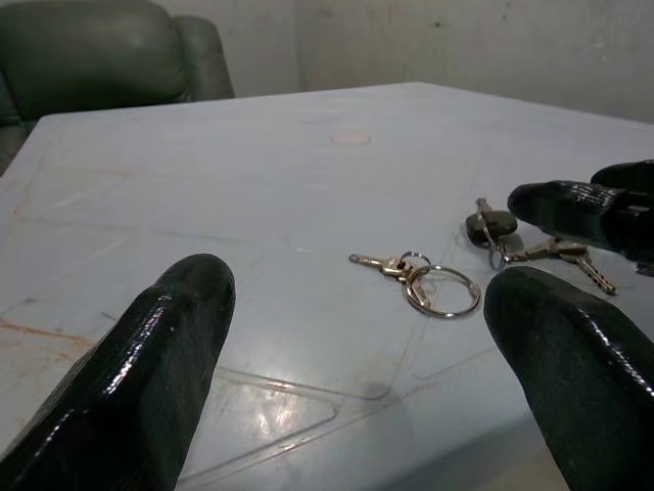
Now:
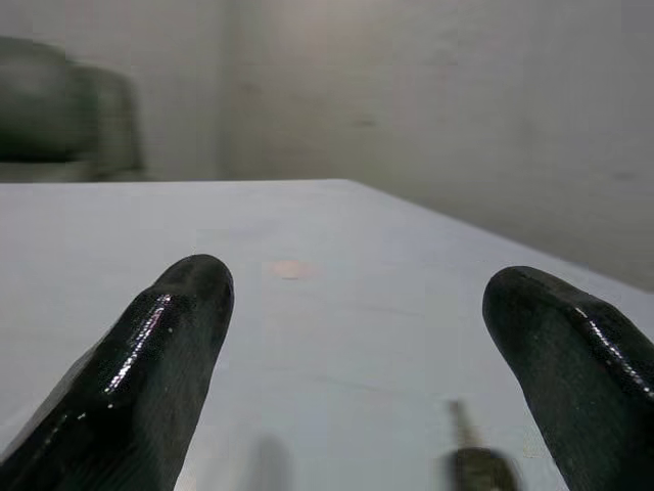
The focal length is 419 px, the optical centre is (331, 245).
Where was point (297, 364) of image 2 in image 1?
[371, 179]
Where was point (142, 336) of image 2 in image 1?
on the gripper
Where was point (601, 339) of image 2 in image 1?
on the gripper
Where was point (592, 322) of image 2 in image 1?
on the gripper
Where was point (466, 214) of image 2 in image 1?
[543, 96]
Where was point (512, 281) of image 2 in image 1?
on the gripper
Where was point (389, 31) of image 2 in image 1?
out of view
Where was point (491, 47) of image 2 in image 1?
out of view
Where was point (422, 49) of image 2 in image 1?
out of view
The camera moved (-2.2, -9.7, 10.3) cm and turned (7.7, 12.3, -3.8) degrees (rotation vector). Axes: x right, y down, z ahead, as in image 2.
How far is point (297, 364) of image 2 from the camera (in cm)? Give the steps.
Match in image 1: (371, 179)
Lens distortion: small
Corrected for the turn = (371, 179) rotated by (-7.7, -12.3, 3.8) degrees = (283, 236)
Disparity in y = 236 - 364 = -128 px
Pixels from centre = 236 - 245 = -9 px
Depth = (focal length * move down - pixels from centre * move ahead) / disparity = (419 * (-9.7) - (-9) * 10.3) / (-128) = (-4064.3 - (-92.7)) / (-128) = -3971.6 / (-128) = 31.0 cm
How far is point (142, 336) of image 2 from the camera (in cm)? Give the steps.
Match in image 1: it moves with the camera, so can't triangulate
Estimated depth ≈ 6.5 cm
